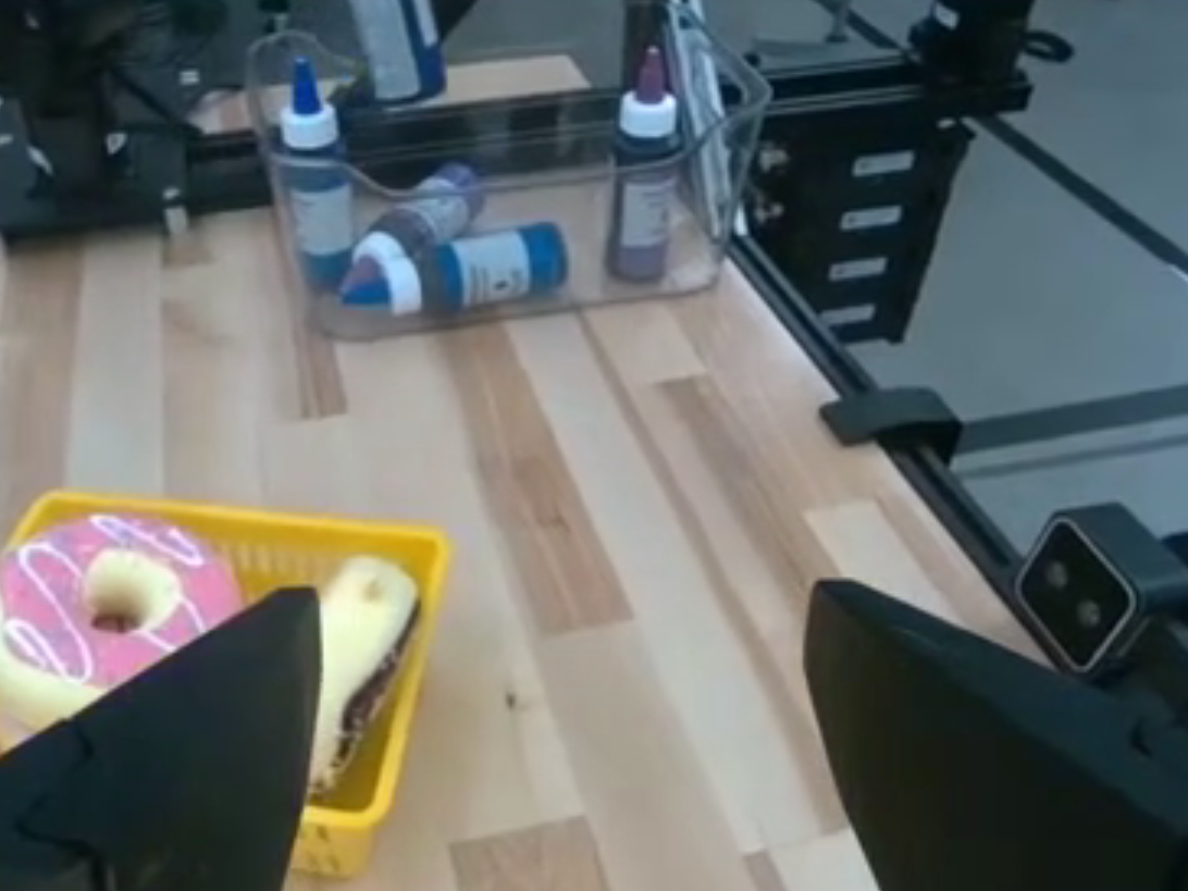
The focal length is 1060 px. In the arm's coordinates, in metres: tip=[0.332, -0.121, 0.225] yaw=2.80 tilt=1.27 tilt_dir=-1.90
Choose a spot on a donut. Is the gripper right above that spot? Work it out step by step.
Donut: at (115, 585)
Going straight down, the gripper lands: below the image
Error right in the image ≈ -0.135 m
Error up in the image ≈ 0.171 m
Image right, in the arm's axes = (cos(yaw), sin(yaw)) = (cos(2.80), sin(2.80)) = (-0.942, 0.335)
Image up, in the arm's axes = (-sin(yaw), cos(yaw)) = (-0.335, -0.942)
Move = error right · image right + error up · image up = -0.135 · (-0.942, 0.335) + 0.171 · (-0.335, -0.942) = (0.070, -0.206) m
Target = tip + move = (0.332, -0.121) + (0.070, -0.206) = (0.402, -0.327) m
Distance to move = √(0.070² + (-0.206)²) = 0.218 m
Lined up (within 0.02 m)? 0.218 ≥ 0.02, so no
